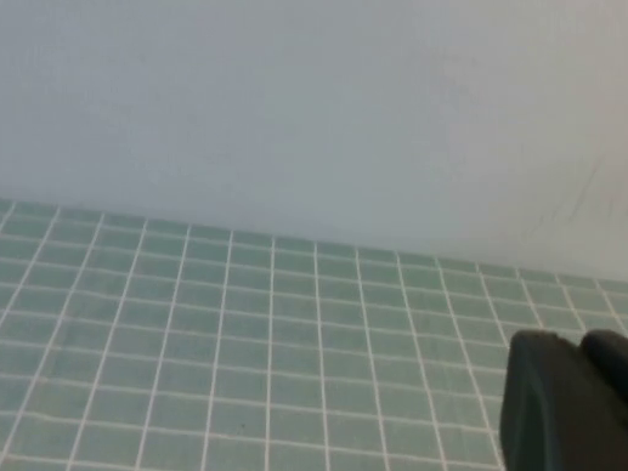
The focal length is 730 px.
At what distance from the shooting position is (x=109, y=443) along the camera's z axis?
56.0cm

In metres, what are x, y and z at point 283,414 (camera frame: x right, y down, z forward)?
(-0.025, 0.150, 0.614)

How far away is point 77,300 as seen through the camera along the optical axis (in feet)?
2.287

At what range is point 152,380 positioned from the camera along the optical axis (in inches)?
24.54

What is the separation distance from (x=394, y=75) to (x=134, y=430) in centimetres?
41.6

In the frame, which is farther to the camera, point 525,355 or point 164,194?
point 164,194

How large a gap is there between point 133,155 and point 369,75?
0.267m

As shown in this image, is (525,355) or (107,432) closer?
(525,355)

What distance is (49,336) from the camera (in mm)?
649

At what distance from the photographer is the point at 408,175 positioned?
80.4 centimetres

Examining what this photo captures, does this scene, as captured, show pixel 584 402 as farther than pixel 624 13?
No

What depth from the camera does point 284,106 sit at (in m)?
0.753

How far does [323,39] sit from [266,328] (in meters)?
0.286

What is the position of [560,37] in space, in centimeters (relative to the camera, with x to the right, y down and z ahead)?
(23.7, -19.1, 71.9)

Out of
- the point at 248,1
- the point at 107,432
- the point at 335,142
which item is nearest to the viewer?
the point at 107,432

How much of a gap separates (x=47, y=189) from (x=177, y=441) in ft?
1.225

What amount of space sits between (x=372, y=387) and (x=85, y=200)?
0.391m

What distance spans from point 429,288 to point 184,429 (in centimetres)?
33.7

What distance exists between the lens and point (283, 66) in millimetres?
728

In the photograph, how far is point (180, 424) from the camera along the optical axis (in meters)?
0.588

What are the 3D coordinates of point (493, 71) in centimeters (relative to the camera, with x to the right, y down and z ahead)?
(17.8, -16.4, 73.7)

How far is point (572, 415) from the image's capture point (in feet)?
0.304

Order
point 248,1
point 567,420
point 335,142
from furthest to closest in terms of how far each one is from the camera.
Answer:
point 335,142, point 248,1, point 567,420
